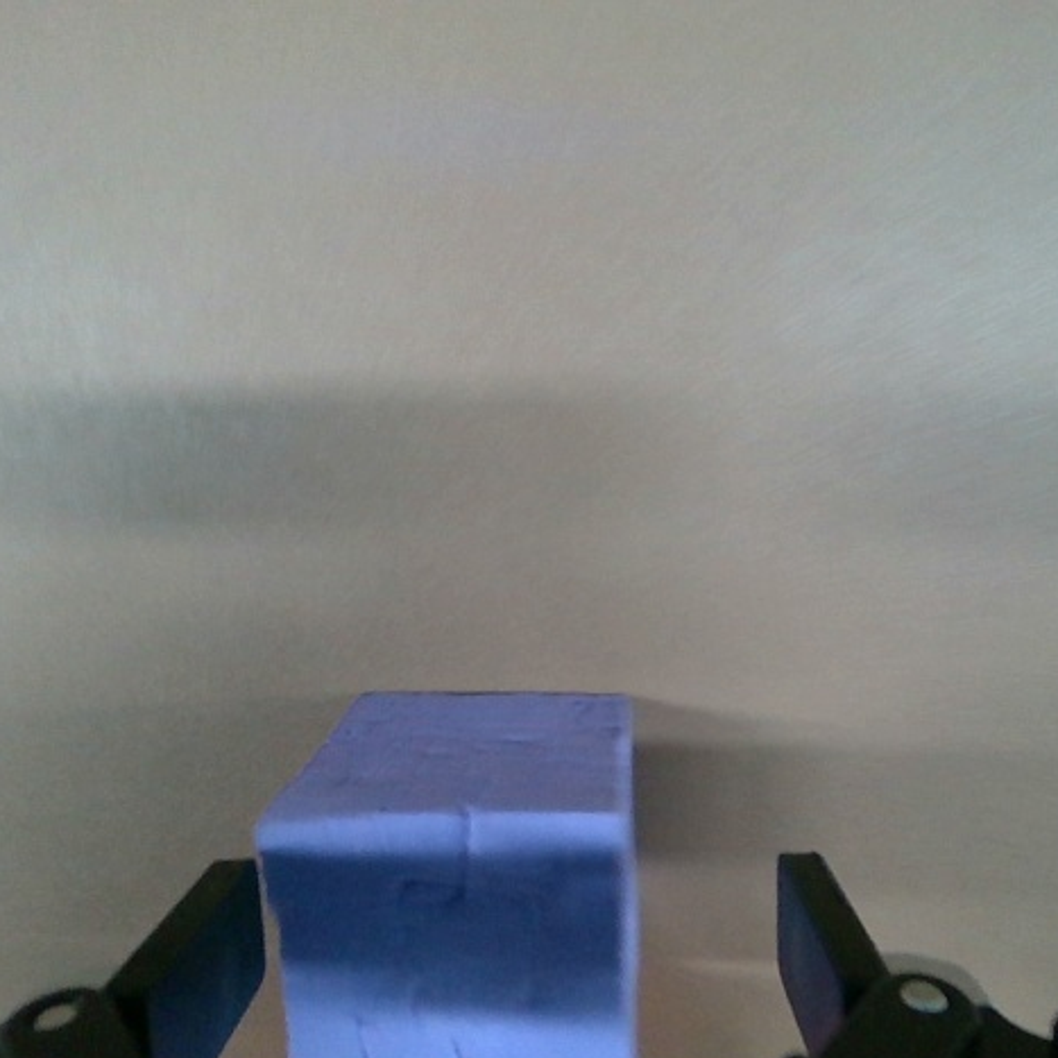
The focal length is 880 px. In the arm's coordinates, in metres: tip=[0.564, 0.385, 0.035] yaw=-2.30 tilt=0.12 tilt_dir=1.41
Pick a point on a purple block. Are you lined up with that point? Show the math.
Purple block: at (458, 909)
Spot straight below the gripper: (523, 866)
Error right in the picture ~ -0.006 m
Error up in the picture ~ 0.008 m (measured parallel to the ground, though from here the point appears below the landing spot)
Picture right, in the arm's axes = (cos(yaw), sin(yaw)) = (cos(-2.30), sin(-2.30)) = (-0.666, -0.746)
Picture up, in the arm's axes = (-sin(yaw), cos(yaw)) = (0.746, -0.666)
Move = error right * picture right + error up * picture up = -0.006 * (-0.666, -0.746) + 0.008 * (0.746, -0.666) = (0.010, -0.001) m
Goal = tip + move = (0.564, 0.385) + (0.010, -0.001) = (0.574, 0.384) m
Length of the move = sqrt(0.010**2 + (-0.001)**2) = 0.010 m
Lined up (within 0.02 m)? 0.010 < 0.02, so yes
